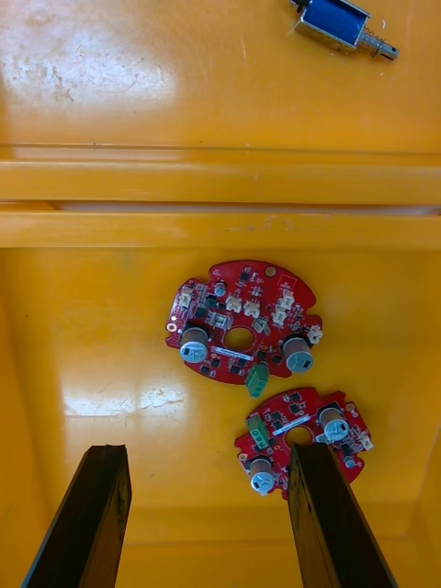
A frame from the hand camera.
[request] Give me the range from the camera to the spot at pixel 425,150.
[reply] About 19.7 cm
[request] Depth reading at the spot at pixel 25,562?
[reply] About 26.0 cm
[request] Tell me how far into the scene the spot at pixel 306,434 sits, measured from the camera.
[reply] About 25.7 cm
[request] What is the distance between the camera and the spot at pixel 208,142?
[reply] About 19.3 cm
[request] I want to know how far the spot at pixel 201,375 is from the camera.
[reply] About 24.2 cm
[request] Depth-wise, how much farther is the spot at pixel 128,289 than the spot at pixel 189,37?
[reply] About 4.3 cm
